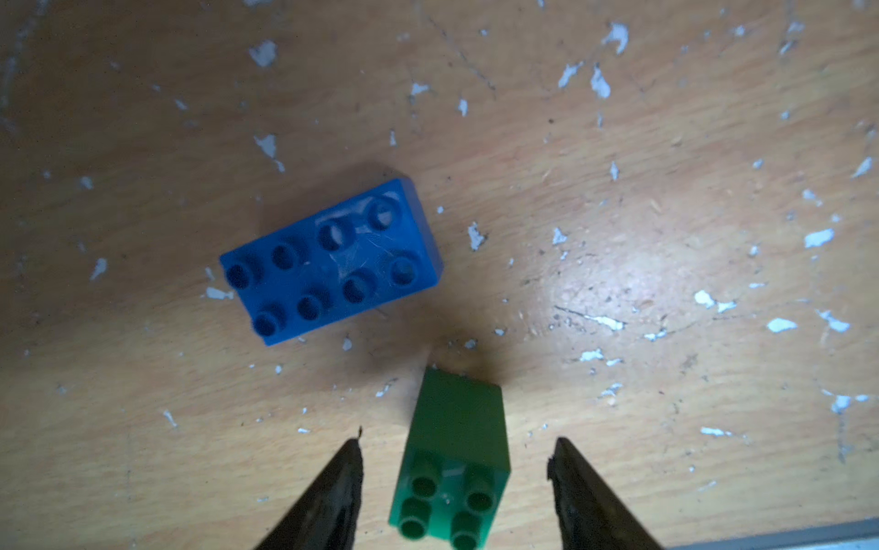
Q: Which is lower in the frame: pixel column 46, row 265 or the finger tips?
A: the finger tips
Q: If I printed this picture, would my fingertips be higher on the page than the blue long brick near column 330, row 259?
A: no
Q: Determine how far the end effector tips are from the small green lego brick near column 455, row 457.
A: 0.3 inches
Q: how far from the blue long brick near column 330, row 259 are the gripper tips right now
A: 2.6 inches
